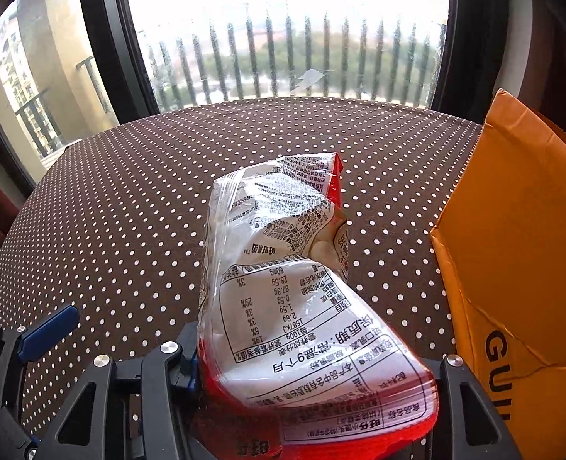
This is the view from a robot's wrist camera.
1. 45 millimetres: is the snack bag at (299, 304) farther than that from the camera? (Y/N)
Y
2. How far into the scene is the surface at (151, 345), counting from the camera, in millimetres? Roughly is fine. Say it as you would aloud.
one hundred twenty-six millimetres
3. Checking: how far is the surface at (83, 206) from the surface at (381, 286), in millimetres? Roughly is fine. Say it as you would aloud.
three hundred twenty-four millimetres
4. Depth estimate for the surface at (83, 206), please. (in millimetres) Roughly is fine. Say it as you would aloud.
two hundred seventeen millimetres
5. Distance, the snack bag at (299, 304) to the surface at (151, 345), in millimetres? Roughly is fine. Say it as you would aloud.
one hundred seventeen millimetres
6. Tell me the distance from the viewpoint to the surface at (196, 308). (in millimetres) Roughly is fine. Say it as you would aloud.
one hundred forty-four millimetres
